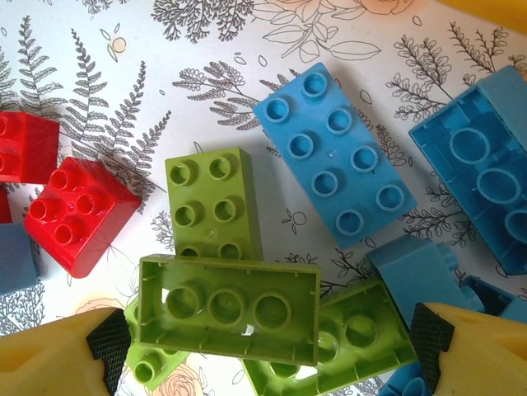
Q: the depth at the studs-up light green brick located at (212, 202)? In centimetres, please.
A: approximately 12.3 centimetres
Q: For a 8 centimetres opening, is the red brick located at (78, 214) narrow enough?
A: yep
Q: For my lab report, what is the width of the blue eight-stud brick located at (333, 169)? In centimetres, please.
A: approximately 3.1 centimetres
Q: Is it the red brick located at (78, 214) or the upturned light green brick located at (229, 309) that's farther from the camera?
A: the red brick
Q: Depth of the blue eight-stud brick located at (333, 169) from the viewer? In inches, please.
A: approximately 4.6 inches
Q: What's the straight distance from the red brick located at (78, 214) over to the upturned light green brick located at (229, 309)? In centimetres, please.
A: approximately 7.8 centimetres
